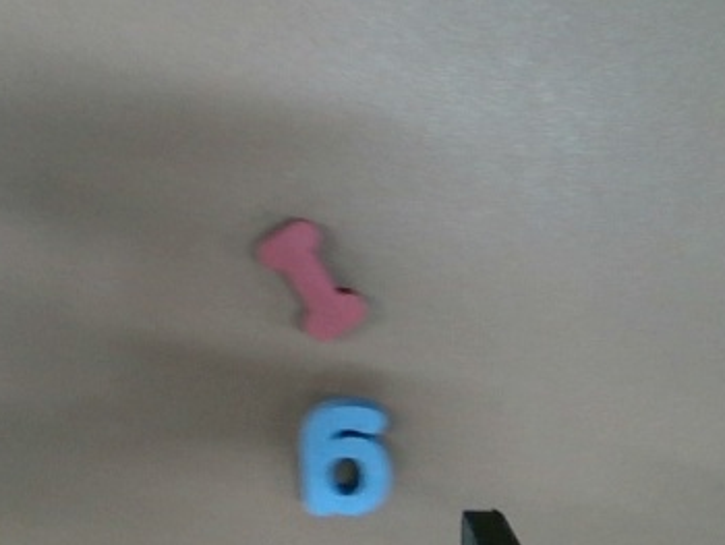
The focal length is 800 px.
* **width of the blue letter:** 2.4 cm
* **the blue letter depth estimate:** 23.0 cm
